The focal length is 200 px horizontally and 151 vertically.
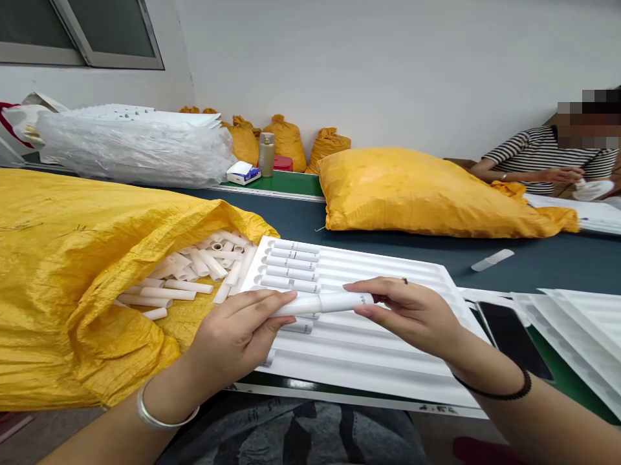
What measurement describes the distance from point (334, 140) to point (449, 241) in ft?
6.18

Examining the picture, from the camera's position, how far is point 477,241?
739mm

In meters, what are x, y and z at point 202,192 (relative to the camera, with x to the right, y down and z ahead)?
(-0.417, -0.206, 0.741)

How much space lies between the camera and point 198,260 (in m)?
0.41

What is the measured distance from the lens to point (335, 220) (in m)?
0.59

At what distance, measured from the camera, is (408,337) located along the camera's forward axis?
0.20 meters

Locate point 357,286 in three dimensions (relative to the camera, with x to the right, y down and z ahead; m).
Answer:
(0.047, 0.074, 0.216)

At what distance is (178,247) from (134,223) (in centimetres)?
10.3

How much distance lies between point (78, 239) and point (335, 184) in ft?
2.02

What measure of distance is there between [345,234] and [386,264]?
209mm

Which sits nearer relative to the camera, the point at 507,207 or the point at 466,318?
the point at 466,318

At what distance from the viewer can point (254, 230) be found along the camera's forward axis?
1.498 feet

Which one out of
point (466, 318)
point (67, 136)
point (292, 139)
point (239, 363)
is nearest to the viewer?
point (239, 363)

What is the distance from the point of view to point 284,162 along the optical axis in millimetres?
1591

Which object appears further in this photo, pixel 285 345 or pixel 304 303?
pixel 285 345

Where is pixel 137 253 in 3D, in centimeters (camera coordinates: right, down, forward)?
(-26.7, 4.3, 28.3)

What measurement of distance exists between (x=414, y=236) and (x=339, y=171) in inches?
14.70

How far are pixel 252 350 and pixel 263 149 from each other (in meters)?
0.83

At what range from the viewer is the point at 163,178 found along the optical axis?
626 mm

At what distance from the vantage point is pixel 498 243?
752 millimetres

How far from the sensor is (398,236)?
70.1cm

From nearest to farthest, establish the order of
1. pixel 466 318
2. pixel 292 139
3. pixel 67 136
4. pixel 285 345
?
pixel 285 345 < pixel 466 318 < pixel 67 136 < pixel 292 139

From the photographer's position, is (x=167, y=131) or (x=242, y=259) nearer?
(x=242, y=259)
